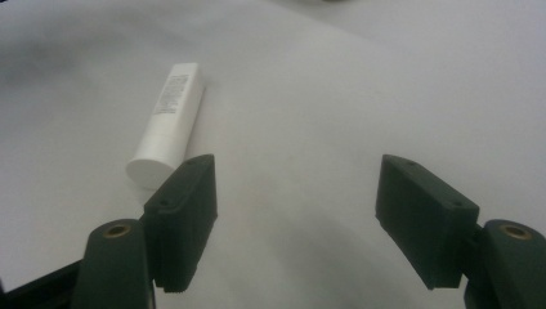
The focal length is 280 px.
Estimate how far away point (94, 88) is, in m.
0.217
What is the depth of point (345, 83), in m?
0.192
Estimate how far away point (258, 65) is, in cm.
21.4
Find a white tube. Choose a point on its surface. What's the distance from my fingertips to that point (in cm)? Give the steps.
Where the fingertips would meet: at (294, 170), depth ≈ 11.2 cm
White tube: at (157, 159), depth ≈ 13.6 cm
Ahead = object depth − fingertip depth = 13.6 − 11.2 = 2.4 cm
Right of the fingertips ≈ -6.5 cm
Down from the fingertips ≈ -0.4 cm
Distance = √(ahead² + right² + down²) = √(2.4² + (-6.5)² + (-0.4)²) = 6.9 cm
